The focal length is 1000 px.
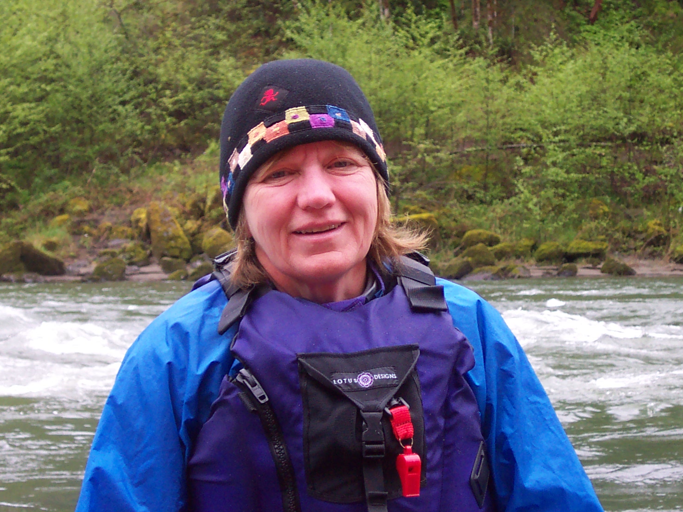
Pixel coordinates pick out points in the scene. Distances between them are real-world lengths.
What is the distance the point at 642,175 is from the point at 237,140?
20.7m

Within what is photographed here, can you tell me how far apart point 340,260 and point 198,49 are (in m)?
26.1

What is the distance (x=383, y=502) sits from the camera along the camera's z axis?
62.9 inches

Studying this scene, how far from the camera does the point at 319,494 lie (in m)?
1.62

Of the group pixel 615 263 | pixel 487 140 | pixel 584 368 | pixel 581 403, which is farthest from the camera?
pixel 487 140

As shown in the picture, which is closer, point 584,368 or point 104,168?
point 584,368

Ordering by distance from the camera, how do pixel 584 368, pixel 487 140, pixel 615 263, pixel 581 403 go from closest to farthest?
1. pixel 581 403
2. pixel 584 368
3. pixel 615 263
4. pixel 487 140

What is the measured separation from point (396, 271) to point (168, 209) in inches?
777

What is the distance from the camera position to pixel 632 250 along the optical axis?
2000 cm

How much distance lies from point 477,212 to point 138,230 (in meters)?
7.26

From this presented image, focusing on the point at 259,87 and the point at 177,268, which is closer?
the point at 259,87

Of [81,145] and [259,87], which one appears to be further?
[81,145]

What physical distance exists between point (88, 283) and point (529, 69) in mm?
11631

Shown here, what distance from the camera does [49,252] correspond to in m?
20.9

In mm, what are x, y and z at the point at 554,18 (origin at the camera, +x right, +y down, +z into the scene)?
(5954, -6650, 28221)

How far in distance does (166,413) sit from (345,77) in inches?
27.8

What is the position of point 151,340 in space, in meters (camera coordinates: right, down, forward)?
(-0.32, 0.14, 1.70)

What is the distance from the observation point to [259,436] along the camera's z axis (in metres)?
1.64

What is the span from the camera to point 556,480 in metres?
1.69

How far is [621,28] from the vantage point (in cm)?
2519

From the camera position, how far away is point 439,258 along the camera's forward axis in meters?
19.5

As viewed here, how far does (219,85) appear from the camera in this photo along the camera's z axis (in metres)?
25.9

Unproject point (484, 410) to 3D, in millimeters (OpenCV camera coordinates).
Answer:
(251, 272, 1764)
